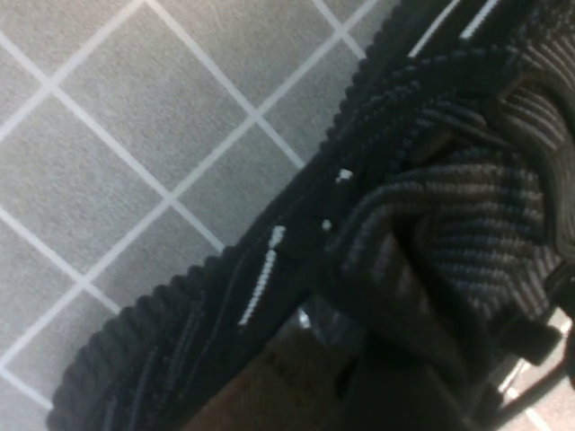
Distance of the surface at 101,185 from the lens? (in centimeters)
Approximately 16.8 centimeters.
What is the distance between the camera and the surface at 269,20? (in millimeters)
169 millimeters or so.
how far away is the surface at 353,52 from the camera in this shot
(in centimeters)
17.7 centimeters from the camera.
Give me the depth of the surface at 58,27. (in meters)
Its depth is about 0.156 meters.
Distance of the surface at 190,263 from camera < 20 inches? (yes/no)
Yes.
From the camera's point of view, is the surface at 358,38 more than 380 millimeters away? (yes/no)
No.
